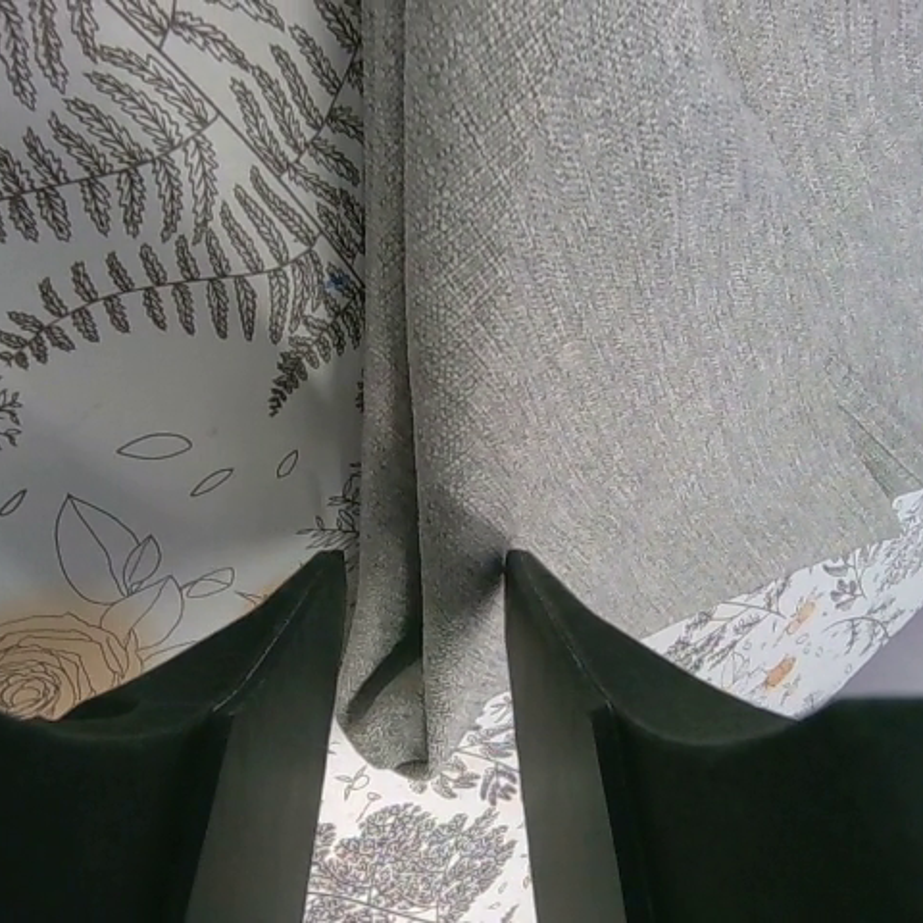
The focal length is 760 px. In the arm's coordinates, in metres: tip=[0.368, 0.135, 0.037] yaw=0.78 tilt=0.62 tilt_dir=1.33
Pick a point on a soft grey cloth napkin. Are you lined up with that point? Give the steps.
Soft grey cloth napkin: at (704, 274)
Spot straight below the gripper: (422, 567)
Gap right in the picture: about 0.074 m
Gap up in the picture: about 0.046 m
Picture right, in the arm's axes = (cos(yaw), sin(yaw)) = (cos(0.78), sin(0.78)) = (0.711, 0.703)
Picture up, in the arm's axes = (-sin(yaw), cos(yaw)) = (-0.703, 0.711)
Move = gap right * picture right + gap up * picture up = 0.074 * (0.711, 0.703) + 0.046 * (-0.703, 0.711) = (0.020, 0.085) m
Goal = tip + move = (0.368, 0.135) + (0.020, 0.085) = (0.388, 0.220) m
Distance to move = sqrt(0.020^2 + 0.085^2) = 0.087 m
Lined up (within 0.02 m)? 0.087 >= 0.02, so no
